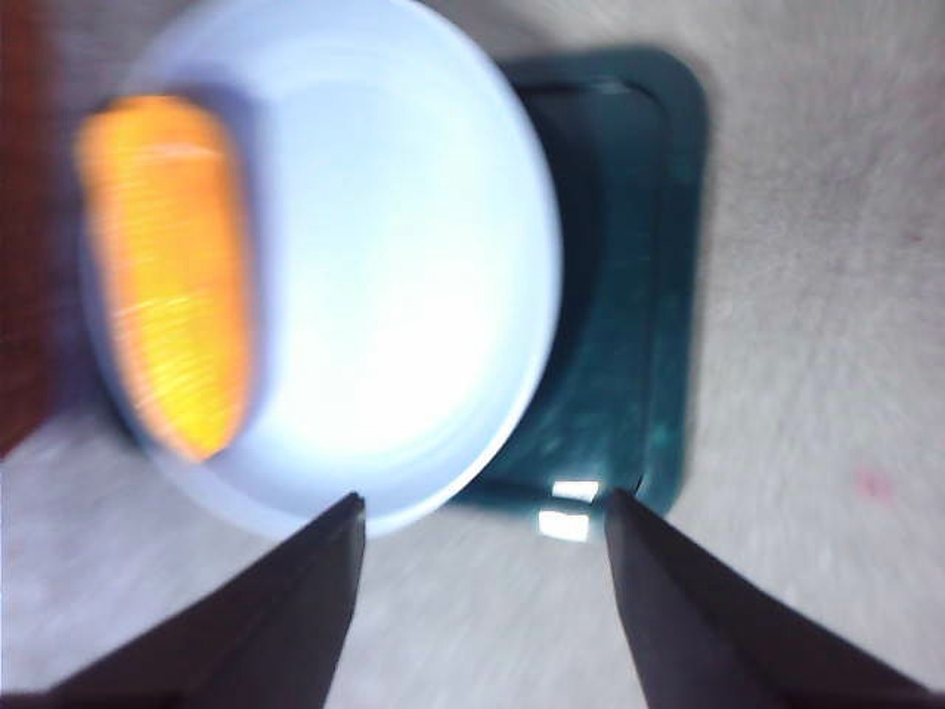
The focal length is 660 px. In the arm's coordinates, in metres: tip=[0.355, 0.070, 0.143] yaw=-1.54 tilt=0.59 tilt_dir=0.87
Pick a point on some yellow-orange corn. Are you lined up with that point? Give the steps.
Yellow-orange corn: at (158, 166)
Where the gripper would land: (633, 444)
Gap right in the image: about -0.157 m
Gap up in the image: about 0.095 m
Image right, in the arm's axes = (cos(yaw), sin(yaw)) = (cos(-1.54), sin(-1.54)) = (0.031, -1.000)
Image up, in the arm's axes = (-sin(yaw), cos(yaw)) = (1.000, 0.031)
Move = gap right * image right + gap up * image up = -0.157 * (0.031, -1.000) + 0.095 * (1.000, 0.031) = (0.090, 0.160) m
Goal = tip + move = (0.355, 0.070) + (0.090, 0.160) = (0.445, 0.230) m
Distance to move = sqrt(0.090^2 + 0.160^2) = 0.184 m
Lined up (within 0.02 m)? 0.184 >= 0.02, so no
